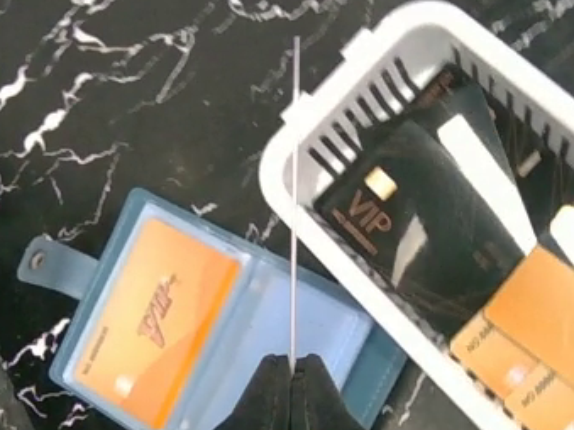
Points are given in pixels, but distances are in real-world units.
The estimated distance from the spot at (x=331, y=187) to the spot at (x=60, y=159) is 15.3 cm.
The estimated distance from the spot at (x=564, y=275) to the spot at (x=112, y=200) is 21.7 cm.
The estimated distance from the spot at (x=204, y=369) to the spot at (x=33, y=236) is 12.4 cm.
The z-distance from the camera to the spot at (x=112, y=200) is 37.1 cm.
